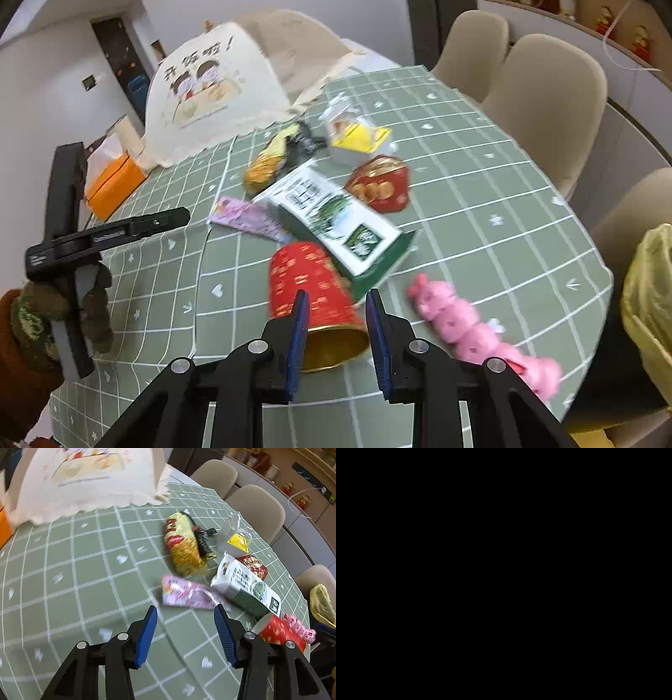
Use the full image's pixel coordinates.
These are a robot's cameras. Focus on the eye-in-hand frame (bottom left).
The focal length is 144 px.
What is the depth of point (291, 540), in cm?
80.6
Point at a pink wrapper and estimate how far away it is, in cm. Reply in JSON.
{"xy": [186, 595], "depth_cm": 18.6}
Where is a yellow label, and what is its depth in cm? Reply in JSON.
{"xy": [238, 539], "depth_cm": 28.8}
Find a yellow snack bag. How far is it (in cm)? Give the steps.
Position in the image: (184, 546)
Opposite edges: (168, 550), (196, 540)
Size in pixels = sqrt((196 - 168)^2 + (550 - 540)^2) = 30 px
True size ≈ 4.8 cm
Depth = focal length * true size / size in pixels = 144 * 4.8 / 30 = 23.0 cm
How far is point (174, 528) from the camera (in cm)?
23.8
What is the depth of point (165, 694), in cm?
11.5
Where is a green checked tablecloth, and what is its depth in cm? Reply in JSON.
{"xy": [81, 589], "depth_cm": 14.4}
